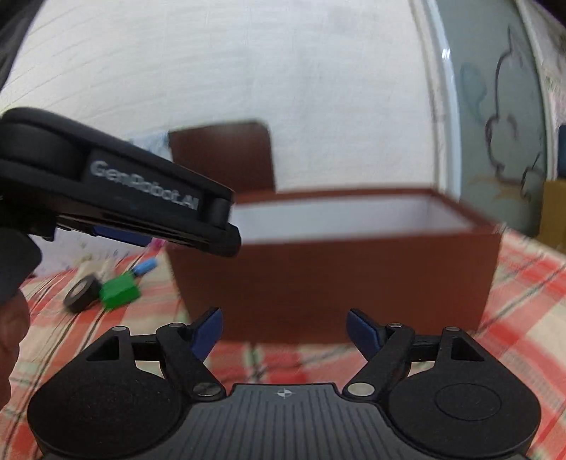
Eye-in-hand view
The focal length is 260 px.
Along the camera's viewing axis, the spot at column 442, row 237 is 151 mm out.
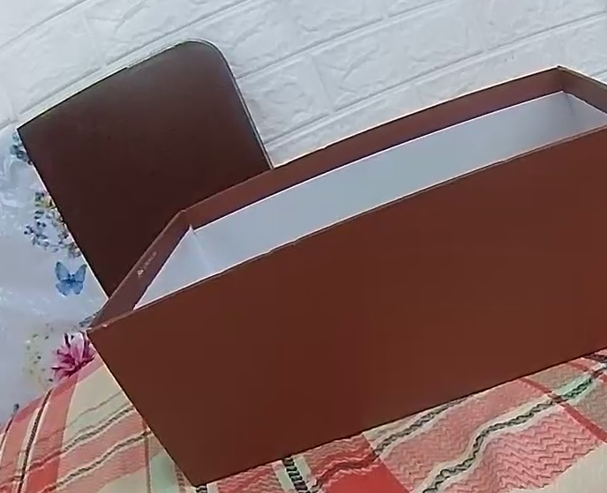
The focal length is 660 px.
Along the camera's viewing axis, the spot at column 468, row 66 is 667 mm out.
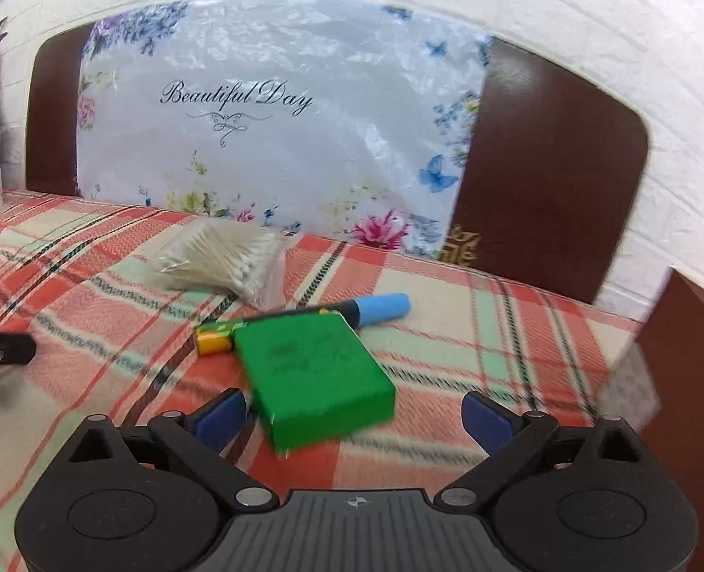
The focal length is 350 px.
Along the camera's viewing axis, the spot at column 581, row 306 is 285 mm out.
